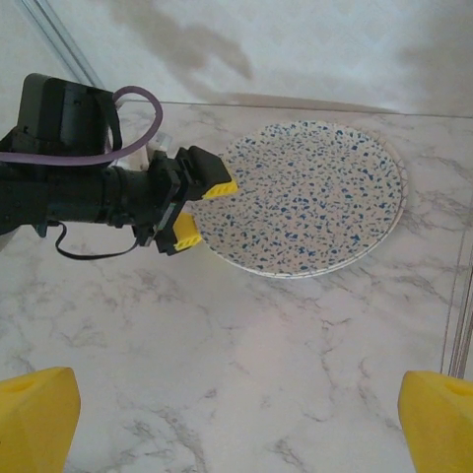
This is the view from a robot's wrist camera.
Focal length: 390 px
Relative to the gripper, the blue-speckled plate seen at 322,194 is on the right.
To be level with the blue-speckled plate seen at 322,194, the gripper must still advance 38.2 cm.
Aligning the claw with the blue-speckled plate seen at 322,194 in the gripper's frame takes 10.0 cm right and 7.4 cm down.
